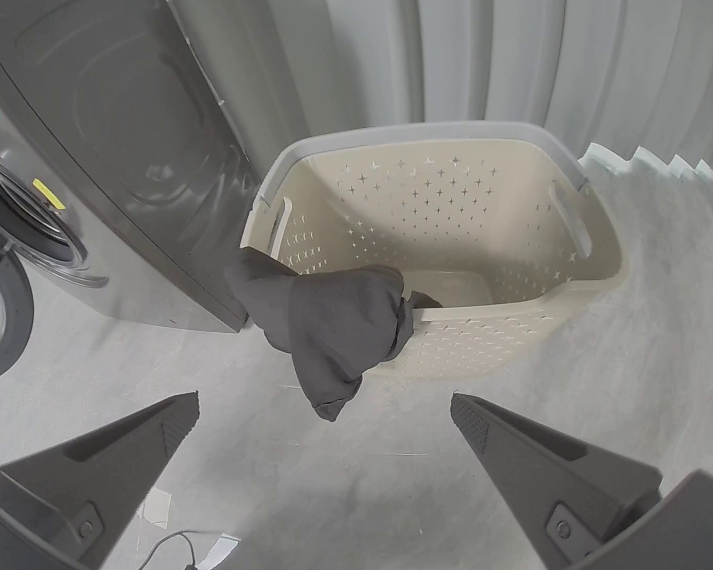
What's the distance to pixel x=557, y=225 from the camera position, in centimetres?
approx. 30.8 centimetres
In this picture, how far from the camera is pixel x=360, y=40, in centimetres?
approx. 50.2 centimetres
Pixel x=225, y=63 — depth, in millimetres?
approx. 471 millimetres
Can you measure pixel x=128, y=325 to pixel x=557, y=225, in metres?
approx. 1.057 metres
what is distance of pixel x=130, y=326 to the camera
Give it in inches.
approx. 26.3 inches
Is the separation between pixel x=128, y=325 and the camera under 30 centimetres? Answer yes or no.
no
